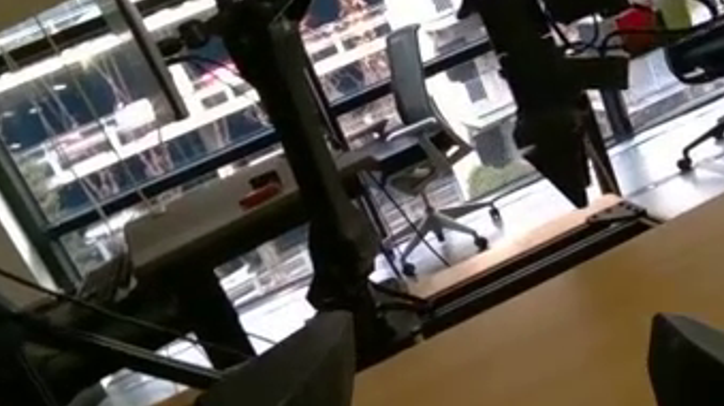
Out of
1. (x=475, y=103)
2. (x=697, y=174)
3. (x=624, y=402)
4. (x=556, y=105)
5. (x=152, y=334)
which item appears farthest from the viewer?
(x=475, y=103)

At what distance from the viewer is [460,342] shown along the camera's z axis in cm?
45.3

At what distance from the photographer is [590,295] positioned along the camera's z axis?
1.426 ft

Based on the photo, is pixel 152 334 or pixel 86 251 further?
pixel 86 251

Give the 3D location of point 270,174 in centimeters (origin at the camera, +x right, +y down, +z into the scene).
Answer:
(-17.9, -5.8, 143.6)

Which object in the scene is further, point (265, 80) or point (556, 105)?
point (265, 80)

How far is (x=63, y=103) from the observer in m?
3.689

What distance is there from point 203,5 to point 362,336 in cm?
316.9

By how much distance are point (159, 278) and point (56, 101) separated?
283.9 cm

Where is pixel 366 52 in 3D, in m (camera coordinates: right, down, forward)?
(0.035, -0.781, 3.645)

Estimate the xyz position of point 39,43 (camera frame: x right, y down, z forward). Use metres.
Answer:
(-1.564, -0.780, 3.627)

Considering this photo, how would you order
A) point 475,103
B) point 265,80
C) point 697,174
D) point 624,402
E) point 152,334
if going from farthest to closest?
point 475,103 > point 697,174 > point 152,334 > point 265,80 > point 624,402

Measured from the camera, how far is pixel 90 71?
366.4 cm

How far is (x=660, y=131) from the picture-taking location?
3879 millimetres

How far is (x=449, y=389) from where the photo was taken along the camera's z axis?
40.3cm

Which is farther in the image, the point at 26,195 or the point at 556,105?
the point at 26,195

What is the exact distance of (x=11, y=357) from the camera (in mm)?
774

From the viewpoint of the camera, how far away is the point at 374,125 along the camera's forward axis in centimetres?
372.8

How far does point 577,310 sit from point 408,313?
1.501 feet

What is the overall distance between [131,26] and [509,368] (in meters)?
1.009

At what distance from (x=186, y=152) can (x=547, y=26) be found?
10.871 ft

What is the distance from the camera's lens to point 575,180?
1.997 feet

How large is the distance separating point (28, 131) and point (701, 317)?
3.845 meters
